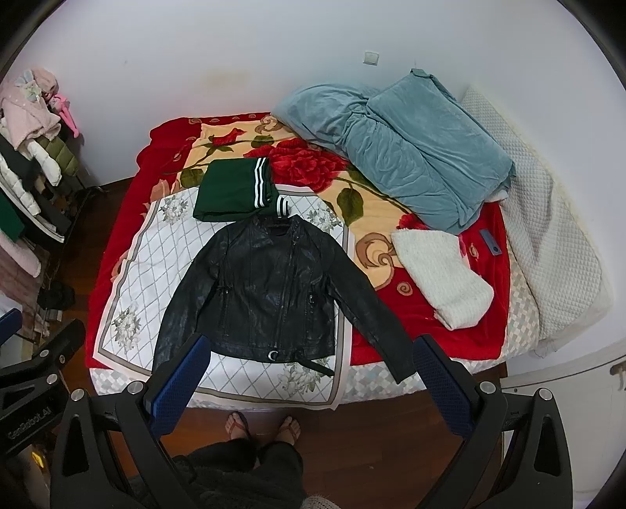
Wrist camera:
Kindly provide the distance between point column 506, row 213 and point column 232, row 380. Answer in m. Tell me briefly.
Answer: Just about 1.378 metres.
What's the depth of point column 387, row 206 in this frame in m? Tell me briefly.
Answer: Close to 0.913 metres.
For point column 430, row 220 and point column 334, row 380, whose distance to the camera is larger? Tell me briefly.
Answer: Point column 430, row 220 lies farther out.
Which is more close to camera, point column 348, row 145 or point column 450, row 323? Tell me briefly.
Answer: Point column 450, row 323 is the nearer one.
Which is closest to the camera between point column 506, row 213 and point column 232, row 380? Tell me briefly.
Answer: Point column 232, row 380 is closer to the camera.
